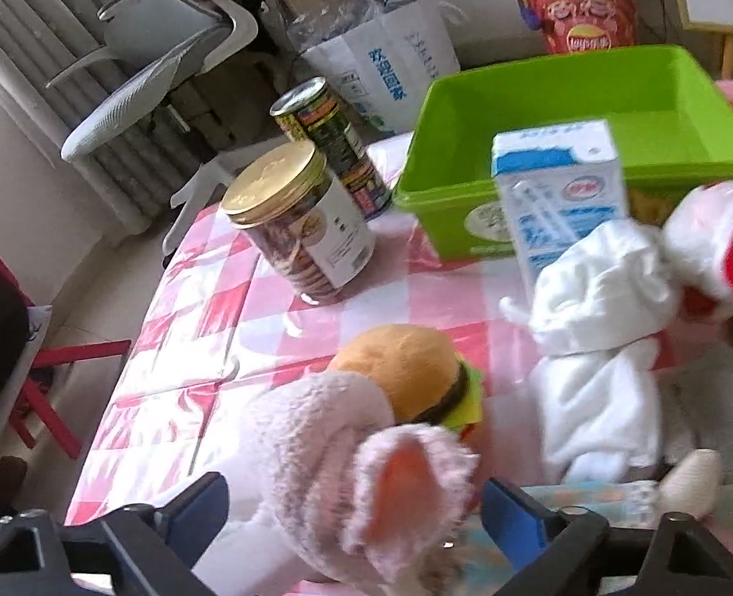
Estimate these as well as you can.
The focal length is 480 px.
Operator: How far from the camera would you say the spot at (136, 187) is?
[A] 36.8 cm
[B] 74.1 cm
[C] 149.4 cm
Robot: C
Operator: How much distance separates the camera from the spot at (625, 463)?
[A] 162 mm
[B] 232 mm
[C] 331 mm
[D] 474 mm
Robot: A
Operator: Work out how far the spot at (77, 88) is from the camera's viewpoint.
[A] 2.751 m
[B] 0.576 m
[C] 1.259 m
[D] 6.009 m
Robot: C
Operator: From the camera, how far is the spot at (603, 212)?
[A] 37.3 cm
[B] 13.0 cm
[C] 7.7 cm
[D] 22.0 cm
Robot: D
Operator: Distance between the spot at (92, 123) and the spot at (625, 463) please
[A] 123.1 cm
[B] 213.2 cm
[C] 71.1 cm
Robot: A
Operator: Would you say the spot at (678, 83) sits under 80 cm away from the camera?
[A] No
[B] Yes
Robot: B
